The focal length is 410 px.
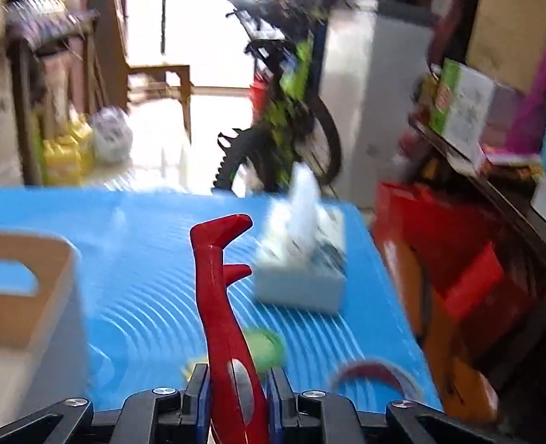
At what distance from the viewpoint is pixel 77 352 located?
0.837 feet

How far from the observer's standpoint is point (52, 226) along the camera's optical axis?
498 millimetres

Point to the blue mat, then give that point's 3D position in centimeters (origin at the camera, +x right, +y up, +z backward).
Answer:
[144,261], at (-14.7, -4.3, -45.3)

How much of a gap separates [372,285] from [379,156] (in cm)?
112.7

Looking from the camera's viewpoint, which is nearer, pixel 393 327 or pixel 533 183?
pixel 393 327

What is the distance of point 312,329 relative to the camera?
15.28 inches

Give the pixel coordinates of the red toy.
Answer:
(227, 337)

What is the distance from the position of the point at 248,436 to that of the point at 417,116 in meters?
1.282

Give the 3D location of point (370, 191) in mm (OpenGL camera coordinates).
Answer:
(383, 126, -1588)

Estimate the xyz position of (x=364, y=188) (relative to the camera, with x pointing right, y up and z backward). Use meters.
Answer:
(0.358, 0.137, -1.585)

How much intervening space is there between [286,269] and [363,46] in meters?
1.259

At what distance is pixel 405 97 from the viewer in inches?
54.09

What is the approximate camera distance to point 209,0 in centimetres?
278.9

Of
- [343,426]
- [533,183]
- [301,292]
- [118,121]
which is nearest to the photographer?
[343,426]

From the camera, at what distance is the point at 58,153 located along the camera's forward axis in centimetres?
140.2

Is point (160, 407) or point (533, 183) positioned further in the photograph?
point (533, 183)

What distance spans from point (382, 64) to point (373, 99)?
133mm

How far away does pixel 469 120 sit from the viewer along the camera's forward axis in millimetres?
918

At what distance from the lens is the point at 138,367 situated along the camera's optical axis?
0.322 m
